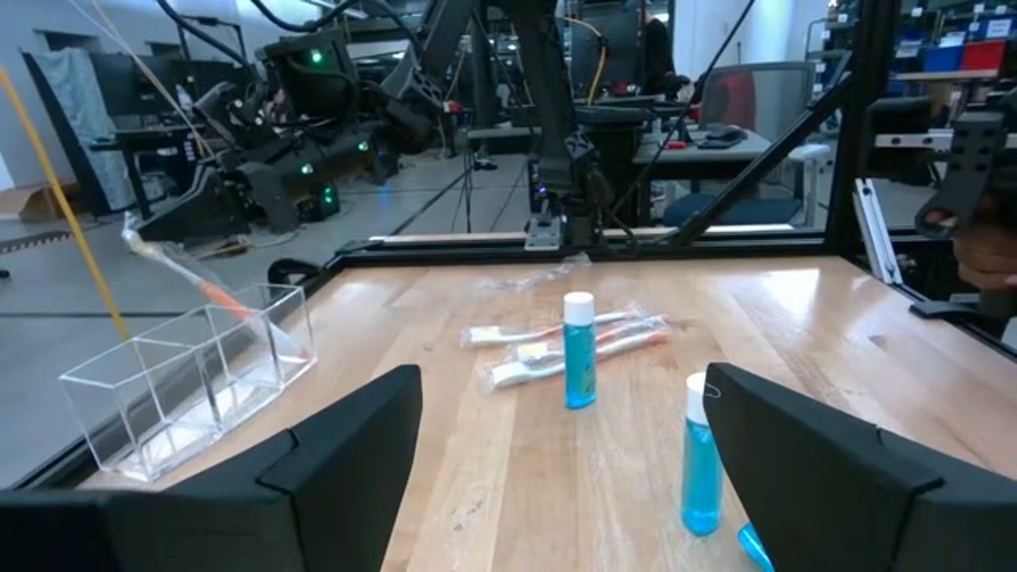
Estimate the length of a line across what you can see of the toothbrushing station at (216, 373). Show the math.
Actual size ≈ 23.2 cm
Edge pixels: (84, 440), (312, 326)
Size in pixels = sqrt((312 - 84)^2 + (440 - 326)^2) = 255 px
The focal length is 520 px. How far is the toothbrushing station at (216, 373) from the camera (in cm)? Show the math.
Distance from the camera = focal length * actual size / size in pixels = 520 * 23.2 / 255 = 47.3 cm
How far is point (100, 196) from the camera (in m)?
4.23
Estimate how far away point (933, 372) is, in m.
0.42
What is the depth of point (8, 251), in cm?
437.3
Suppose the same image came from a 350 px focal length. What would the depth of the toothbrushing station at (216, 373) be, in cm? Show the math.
Distance from the camera = focal length * actual size / size in pixels = 350 * 23.2 / 255 = 31.8 cm
